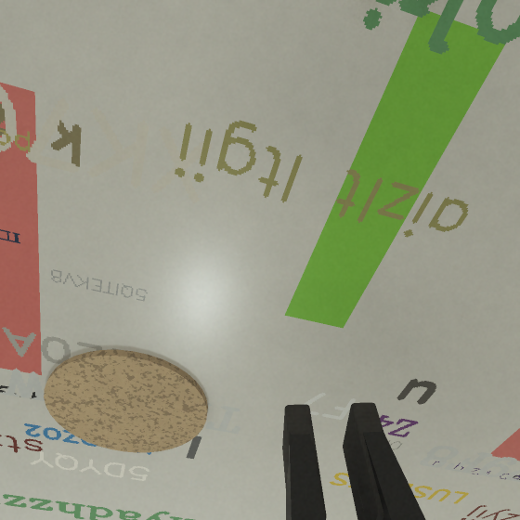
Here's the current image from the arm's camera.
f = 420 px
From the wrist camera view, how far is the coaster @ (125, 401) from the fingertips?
168 millimetres
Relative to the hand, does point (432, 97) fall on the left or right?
right
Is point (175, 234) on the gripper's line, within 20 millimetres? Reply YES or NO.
NO
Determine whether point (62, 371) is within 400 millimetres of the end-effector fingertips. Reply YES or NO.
YES
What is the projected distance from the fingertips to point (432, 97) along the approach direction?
86 millimetres
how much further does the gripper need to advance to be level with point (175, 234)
91 millimetres
